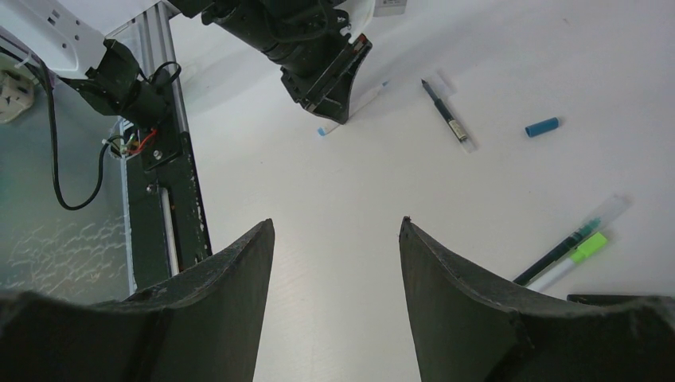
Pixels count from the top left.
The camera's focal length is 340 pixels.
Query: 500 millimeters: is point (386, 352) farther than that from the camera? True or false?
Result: false
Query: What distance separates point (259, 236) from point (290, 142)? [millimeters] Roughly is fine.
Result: Somewhere around 364 millimeters.
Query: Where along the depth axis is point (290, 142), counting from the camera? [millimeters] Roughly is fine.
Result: 473 millimeters.
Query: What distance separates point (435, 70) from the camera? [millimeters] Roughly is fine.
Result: Close to 442 millimeters.
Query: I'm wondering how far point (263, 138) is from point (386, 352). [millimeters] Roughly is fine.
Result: About 320 millimeters apart.
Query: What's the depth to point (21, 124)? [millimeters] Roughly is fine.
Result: It's about 708 millimeters away.
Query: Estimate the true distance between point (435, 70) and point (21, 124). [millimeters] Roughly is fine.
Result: It comes to 831 millimeters.
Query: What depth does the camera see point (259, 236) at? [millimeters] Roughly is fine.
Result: The depth is 121 millimeters.
